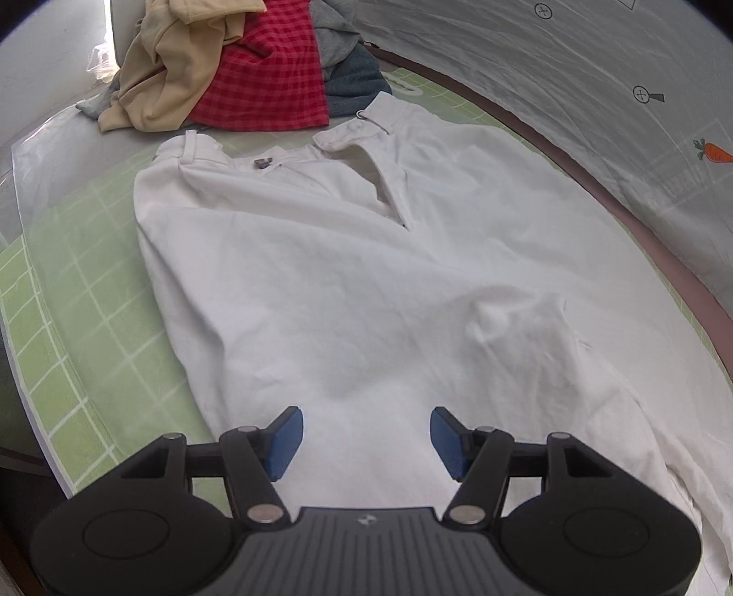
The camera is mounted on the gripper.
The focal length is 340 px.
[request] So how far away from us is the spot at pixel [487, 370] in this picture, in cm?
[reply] about 19.4 centimeters
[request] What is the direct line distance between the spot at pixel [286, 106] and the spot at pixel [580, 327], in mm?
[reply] about 386 millimeters
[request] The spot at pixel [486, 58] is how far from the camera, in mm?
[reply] about 419 millimeters
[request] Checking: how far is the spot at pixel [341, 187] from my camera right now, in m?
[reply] about 0.256 meters
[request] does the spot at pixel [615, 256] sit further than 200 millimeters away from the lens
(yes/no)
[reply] yes
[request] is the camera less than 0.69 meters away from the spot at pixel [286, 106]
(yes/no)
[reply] yes
